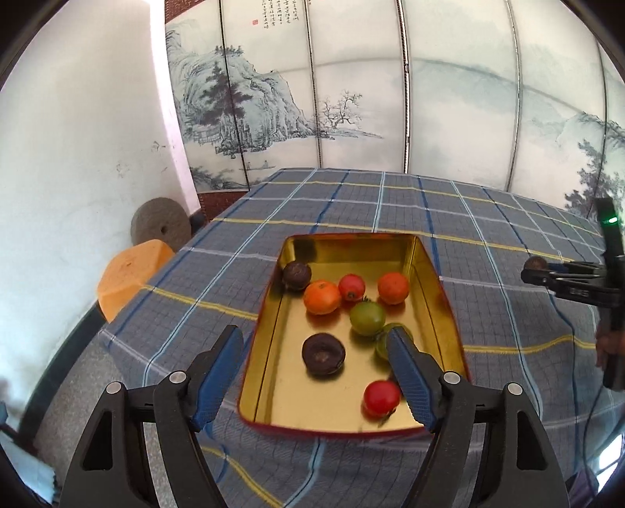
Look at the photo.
What distance separates the spot at [134, 368] from the camera?
The spot at [134, 368] is at a depth of 21.6 centimeters.
What's the distance from my viewpoint to the spot at [245, 397]?
Along the camera's viewing axis, the spot at [245, 397] is 15.7 centimeters out.
What depth would a depth sensor at the camera report for the spot at [346, 396]?
The distance from the camera to the spot at [346, 396] is 19.1 centimeters.
camera distance: the spot at [345, 328] less than the spot at [458, 250]? Return a boolean.
True
Which one is closer up, the spot at [132, 224] or the spot at [343, 84]?
Of the spot at [132, 224] and the spot at [343, 84], the camera is closer to the spot at [343, 84].
Calculate the distance from the spot at [343, 84] to the spot at [345, 328].
A string stretched from the spot at [343, 84] to the spot at [345, 328] would measure 108.5 centimeters.
How long would a straight line from the spot at [346, 396] to the spot at [132, 224] be?
Between the spot at [346, 396] and the spot at [132, 224], the distance is 160.0 centimeters.
